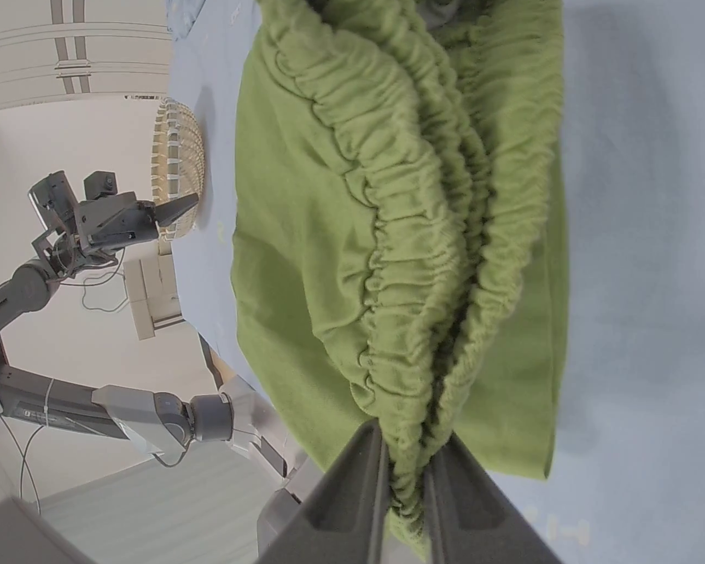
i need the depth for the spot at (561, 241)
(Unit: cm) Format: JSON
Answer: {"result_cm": 9.0}
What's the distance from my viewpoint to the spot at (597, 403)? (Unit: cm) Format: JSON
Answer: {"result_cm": 9.0}
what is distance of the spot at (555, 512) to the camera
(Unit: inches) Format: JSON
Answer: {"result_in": 4.2}
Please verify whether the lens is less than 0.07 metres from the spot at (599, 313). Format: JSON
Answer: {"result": false}
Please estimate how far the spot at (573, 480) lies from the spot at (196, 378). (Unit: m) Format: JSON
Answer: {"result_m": 3.925}
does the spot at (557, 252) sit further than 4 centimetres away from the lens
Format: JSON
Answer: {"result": true}
